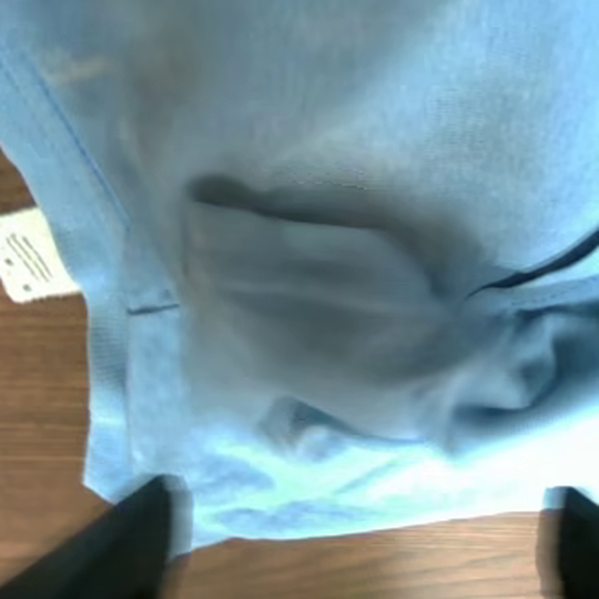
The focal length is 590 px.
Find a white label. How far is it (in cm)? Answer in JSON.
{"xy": [20, 263], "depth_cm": 15.6}
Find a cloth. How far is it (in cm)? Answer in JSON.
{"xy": [421, 188], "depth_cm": 13.3}
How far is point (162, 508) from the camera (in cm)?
9.5
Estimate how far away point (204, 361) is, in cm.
15.8
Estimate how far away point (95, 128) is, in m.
0.129
